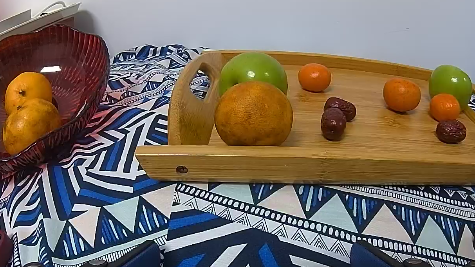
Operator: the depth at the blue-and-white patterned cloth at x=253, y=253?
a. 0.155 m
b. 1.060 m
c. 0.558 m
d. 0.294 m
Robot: a
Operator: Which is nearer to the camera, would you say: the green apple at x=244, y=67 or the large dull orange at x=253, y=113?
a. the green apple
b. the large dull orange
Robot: b
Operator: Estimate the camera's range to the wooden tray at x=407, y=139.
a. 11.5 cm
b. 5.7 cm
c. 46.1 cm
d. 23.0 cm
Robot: d
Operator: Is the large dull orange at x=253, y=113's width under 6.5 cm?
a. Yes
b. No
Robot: a
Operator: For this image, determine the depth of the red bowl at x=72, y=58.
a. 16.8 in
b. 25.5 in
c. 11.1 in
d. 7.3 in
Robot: c
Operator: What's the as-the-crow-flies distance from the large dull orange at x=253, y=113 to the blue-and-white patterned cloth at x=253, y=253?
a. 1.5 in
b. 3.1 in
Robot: b
